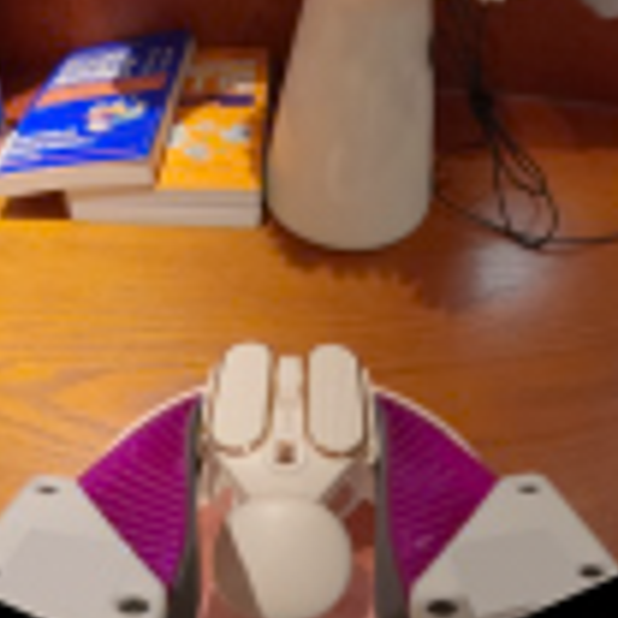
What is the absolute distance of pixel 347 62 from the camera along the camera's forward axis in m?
0.27

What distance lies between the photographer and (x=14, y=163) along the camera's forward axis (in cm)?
34.5

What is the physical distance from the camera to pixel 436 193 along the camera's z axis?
416 millimetres

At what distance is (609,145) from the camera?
478mm

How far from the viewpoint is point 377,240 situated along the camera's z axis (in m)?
0.36

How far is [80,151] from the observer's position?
34.4 centimetres

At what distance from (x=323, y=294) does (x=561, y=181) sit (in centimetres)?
26.2

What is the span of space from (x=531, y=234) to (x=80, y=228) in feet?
1.17

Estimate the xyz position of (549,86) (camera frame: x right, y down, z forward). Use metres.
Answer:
(0.279, -0.238, 0.506)

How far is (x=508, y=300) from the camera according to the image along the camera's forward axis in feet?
1.16

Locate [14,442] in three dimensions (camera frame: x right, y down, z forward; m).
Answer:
(-0.171, 0.089, 0.268)

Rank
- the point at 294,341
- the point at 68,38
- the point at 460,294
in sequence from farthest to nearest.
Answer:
the point at 68,38 → the point at 460,294 → the point at 294,341

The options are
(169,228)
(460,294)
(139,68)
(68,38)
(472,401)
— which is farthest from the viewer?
(68,38)

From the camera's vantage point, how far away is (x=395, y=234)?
0.37 metres

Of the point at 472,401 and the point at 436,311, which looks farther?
the point at 436,311

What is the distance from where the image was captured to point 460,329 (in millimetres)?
336

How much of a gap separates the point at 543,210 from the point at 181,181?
29.8 centimetres

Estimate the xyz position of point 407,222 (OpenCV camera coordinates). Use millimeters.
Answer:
(71, -61, 369)

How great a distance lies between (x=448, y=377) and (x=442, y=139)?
0.824 feet

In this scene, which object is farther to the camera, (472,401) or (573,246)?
(573,246)

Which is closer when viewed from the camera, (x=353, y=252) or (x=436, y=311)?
(x=436, y=311)

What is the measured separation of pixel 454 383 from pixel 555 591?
248 millimetres
